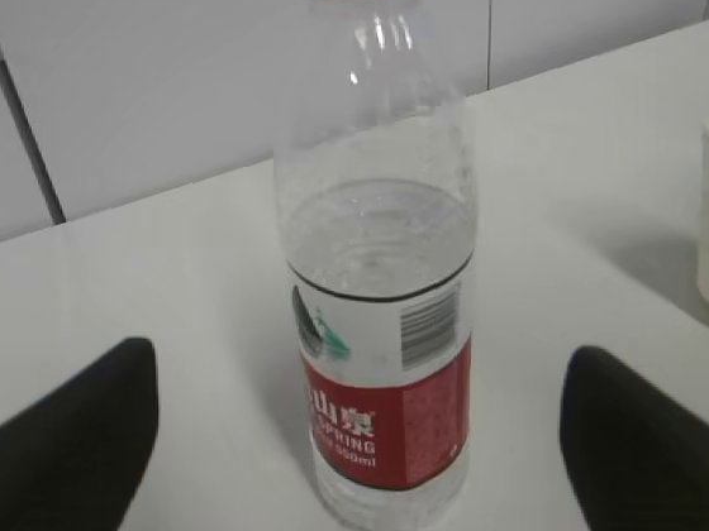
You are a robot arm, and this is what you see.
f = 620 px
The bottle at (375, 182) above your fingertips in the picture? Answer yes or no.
Yes.

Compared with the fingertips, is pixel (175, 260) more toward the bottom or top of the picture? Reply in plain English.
Pixel (175, 260) is nearer the top of the picture than the fingertips.

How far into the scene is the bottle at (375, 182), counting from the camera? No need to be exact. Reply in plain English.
The image puts the bottle at (375, 182) at a depth of 0.16 metres.

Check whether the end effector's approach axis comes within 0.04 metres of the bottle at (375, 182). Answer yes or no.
Yes

